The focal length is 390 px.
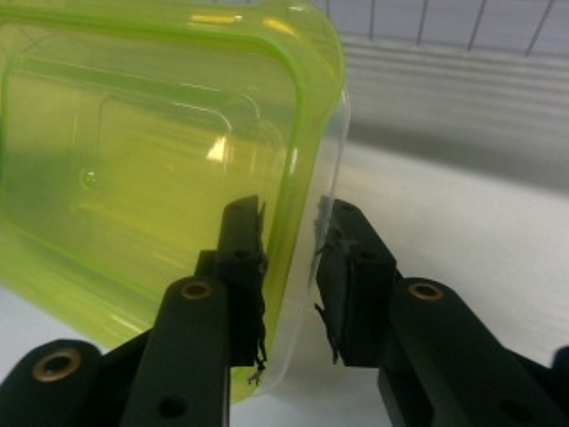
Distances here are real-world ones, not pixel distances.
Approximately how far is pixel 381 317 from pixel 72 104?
0.153m

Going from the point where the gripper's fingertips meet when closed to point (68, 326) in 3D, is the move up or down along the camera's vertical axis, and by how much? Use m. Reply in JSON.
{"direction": "down", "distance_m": 0.045}

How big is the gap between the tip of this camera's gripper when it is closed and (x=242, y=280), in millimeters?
39

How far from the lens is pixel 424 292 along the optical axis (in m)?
0.073

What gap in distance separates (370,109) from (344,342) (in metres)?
0.144

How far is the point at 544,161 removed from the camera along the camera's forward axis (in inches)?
6.59

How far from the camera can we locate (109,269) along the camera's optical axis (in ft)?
0.543

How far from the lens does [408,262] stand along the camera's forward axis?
0.153 m

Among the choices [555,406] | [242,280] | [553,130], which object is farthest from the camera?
[553,130]

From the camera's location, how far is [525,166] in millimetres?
167

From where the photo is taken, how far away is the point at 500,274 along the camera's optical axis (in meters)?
0.146

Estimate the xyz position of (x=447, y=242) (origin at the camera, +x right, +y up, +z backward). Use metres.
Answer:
(0.062, -0.011, -0.155)

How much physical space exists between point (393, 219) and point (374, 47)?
11.2cm

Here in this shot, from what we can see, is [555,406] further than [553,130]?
No

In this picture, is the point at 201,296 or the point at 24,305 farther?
the point at 24,305

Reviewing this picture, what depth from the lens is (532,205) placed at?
15.8cm

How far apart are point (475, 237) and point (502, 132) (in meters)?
0.055

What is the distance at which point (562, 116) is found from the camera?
0.178 meters

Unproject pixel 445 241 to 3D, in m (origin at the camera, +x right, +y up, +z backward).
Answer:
(0.062, -0.011, -0.155)

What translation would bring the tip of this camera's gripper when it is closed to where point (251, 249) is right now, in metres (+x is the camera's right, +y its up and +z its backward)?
(-0.005, -0.001, 0.035)

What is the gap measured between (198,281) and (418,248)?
0.352 feet

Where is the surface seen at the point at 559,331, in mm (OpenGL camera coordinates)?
(89, -39, -134)

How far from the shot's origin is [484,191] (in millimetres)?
164

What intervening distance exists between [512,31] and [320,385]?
198mm

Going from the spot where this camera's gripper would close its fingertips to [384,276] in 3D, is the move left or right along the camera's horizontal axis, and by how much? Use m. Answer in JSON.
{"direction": "right", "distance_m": 0.021}

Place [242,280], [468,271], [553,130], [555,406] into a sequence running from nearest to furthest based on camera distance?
[555,406]
[242,280]
[468,271]
[553,130]
